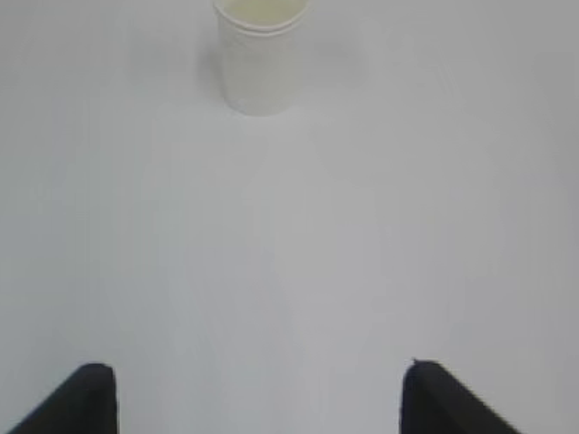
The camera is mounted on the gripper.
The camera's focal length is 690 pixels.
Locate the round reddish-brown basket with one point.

No round reddish-brown basket in view, so I can't say.

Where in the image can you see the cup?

x=261, y=35

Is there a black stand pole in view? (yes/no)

no

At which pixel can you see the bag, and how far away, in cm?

I don't see any bag in this image.

